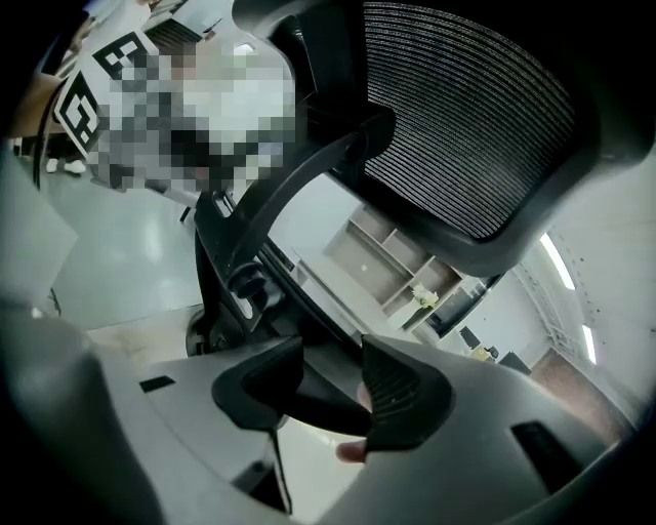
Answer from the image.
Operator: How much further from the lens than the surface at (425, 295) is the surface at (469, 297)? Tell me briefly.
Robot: Something like 221.6 cm.
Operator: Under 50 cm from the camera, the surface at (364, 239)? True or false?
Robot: False
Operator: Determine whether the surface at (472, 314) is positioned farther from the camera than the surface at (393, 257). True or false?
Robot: True
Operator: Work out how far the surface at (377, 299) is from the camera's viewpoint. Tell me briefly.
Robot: Around 115.4 cm.
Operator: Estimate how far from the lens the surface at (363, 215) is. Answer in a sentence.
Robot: It's roughly 115.6 cm from the lens.
